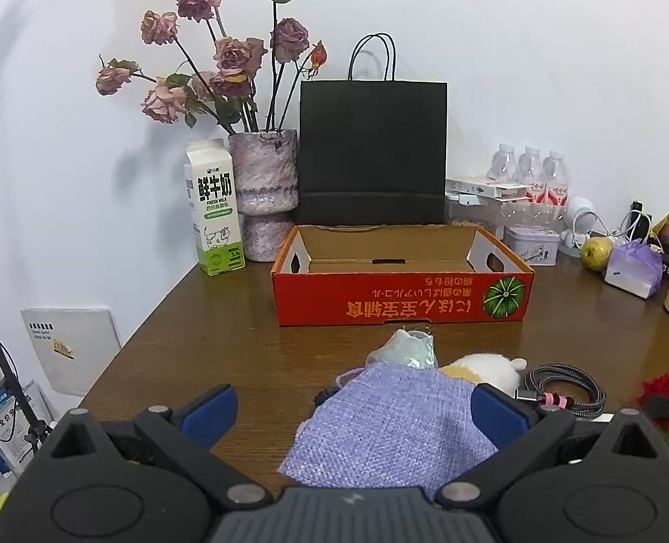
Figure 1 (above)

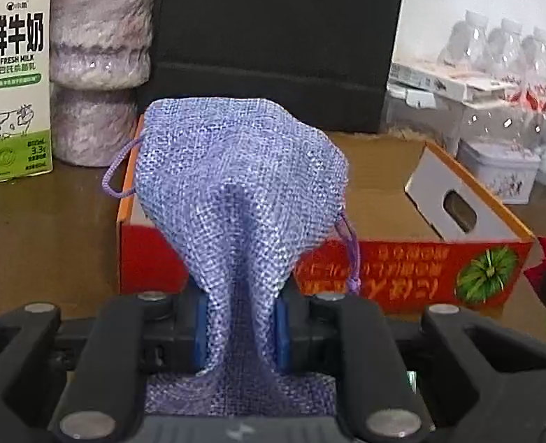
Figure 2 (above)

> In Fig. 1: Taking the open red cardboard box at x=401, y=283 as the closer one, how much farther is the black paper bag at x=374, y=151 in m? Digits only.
0.177
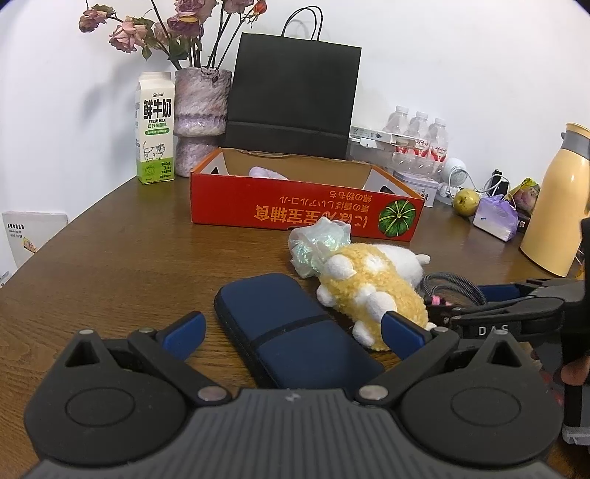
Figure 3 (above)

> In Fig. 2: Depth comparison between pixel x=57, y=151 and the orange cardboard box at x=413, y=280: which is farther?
pixel x=57, y=151
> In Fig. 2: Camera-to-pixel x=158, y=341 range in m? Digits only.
0.096
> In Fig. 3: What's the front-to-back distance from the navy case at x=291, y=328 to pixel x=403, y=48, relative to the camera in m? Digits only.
0.361
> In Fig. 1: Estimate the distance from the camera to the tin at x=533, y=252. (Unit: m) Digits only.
0.623
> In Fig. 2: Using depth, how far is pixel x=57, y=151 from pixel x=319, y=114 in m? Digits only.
0.297
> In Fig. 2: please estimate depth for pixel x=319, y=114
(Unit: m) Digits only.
0.563
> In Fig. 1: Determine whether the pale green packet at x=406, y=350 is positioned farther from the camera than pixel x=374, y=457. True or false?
true
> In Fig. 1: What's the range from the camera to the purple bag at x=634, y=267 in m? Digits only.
0.490
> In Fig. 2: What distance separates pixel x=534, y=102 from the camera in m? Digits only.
0.671
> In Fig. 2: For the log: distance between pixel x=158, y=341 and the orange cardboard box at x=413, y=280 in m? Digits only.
0.323
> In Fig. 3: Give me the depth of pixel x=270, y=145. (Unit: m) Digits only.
0.539
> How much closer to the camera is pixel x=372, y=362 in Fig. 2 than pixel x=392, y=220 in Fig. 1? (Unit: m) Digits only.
0.555
